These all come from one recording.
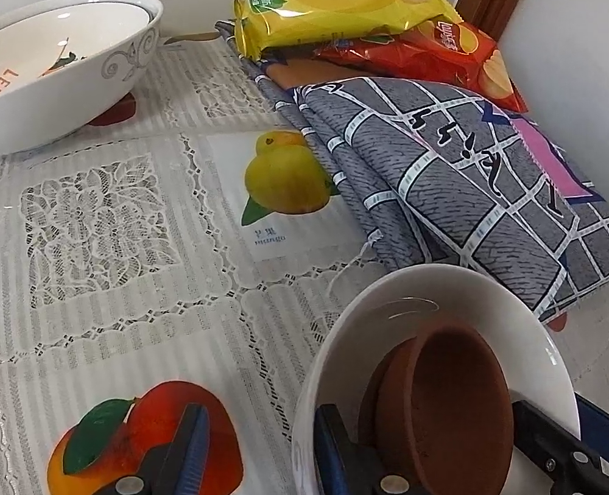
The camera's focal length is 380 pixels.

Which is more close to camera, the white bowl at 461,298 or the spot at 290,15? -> white bowl at 461,298
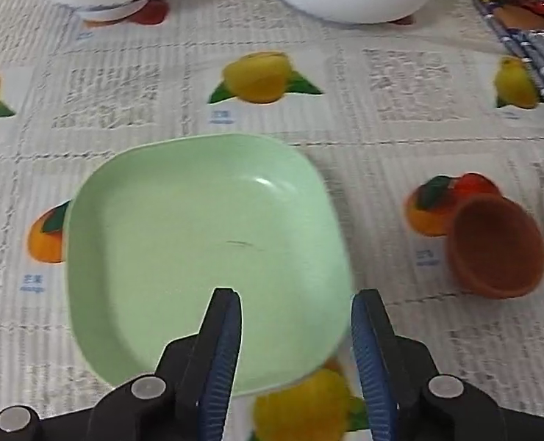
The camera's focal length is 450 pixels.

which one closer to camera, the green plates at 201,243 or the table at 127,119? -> green plates
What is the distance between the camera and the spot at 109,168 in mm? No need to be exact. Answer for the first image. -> 195
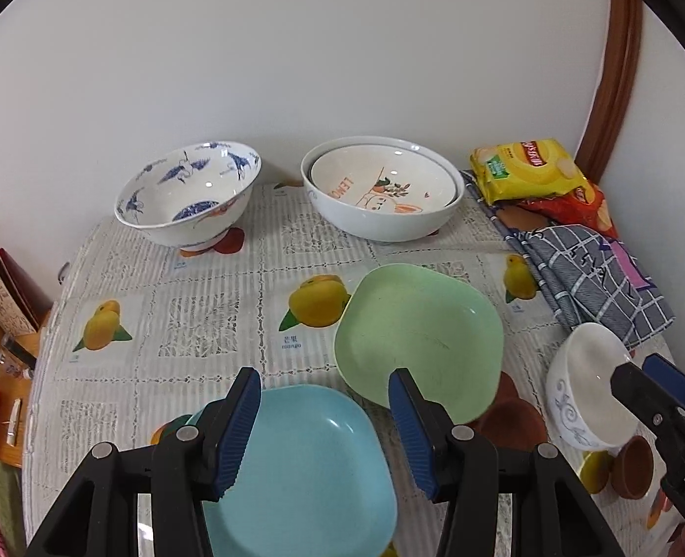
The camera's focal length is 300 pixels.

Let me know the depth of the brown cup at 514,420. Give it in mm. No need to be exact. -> 196
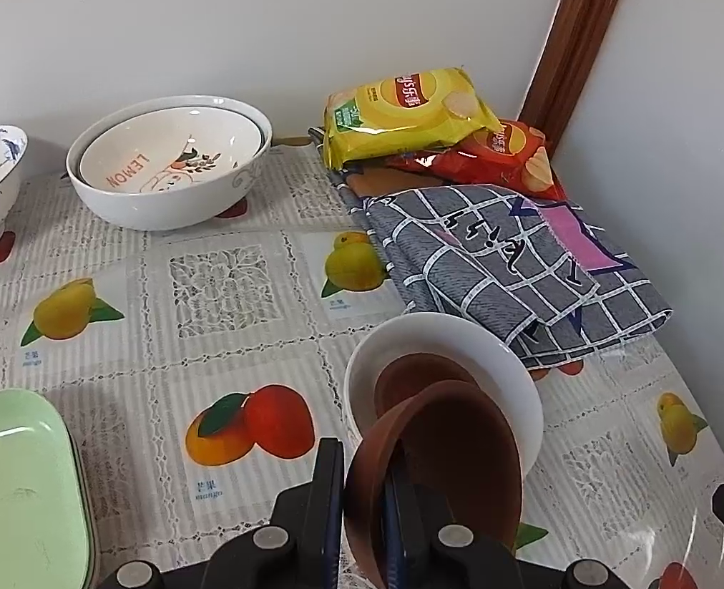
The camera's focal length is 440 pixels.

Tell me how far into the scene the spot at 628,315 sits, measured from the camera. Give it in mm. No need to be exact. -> 362
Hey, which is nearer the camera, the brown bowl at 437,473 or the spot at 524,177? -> brown bowl at 437,473
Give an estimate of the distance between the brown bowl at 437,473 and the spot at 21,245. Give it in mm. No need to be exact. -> 421
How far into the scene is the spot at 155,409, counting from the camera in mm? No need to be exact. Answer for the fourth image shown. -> 261
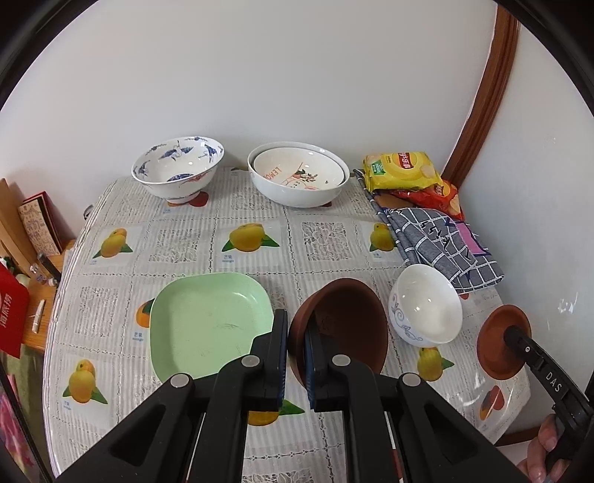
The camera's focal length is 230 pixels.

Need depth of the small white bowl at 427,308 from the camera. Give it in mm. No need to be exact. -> 312
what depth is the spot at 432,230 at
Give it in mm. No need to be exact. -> 396
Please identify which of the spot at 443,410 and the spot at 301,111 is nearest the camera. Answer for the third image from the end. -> spot at 443,410
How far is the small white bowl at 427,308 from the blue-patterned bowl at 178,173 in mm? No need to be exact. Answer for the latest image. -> 536
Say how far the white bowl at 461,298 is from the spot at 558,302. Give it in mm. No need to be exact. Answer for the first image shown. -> 127
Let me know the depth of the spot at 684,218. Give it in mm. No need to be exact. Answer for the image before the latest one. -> 452
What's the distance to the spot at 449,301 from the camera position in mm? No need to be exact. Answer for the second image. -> 262
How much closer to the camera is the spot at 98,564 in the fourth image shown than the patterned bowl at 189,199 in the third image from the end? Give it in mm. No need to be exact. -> 194
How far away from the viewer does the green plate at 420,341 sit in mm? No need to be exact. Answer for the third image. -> 269
